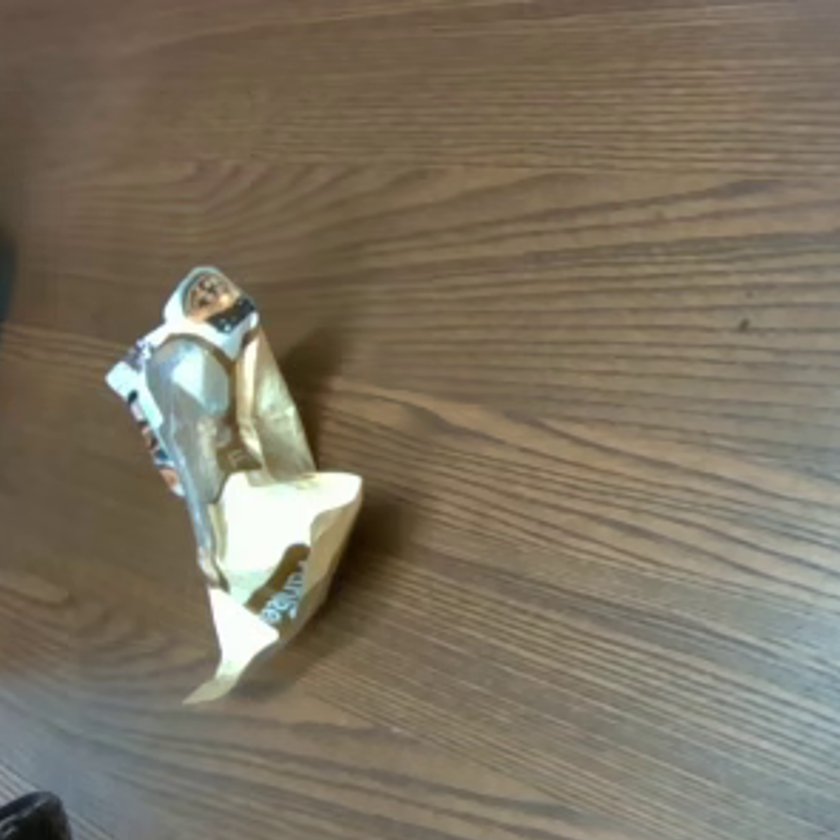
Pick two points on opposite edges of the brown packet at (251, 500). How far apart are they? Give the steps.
Physical size ≈ 17.5 cm
Opposite edges: (195, 272), (285, 640)
Size in pixels = √((285 - 195)² + (640 - 272)²) = 379 px
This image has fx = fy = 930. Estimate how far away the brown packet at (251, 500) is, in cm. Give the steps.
Depth = focal length · physical size / size in pixels = 930 · 17.5 / 379 = 42.9 cm
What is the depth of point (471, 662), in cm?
43.4
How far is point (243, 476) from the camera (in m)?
0.430
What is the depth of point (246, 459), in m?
0.433
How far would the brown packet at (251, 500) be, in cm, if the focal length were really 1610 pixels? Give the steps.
Depth = focal length · physical size / size in pixels = 1610 · 17.5 / 379 = 74.3 cm
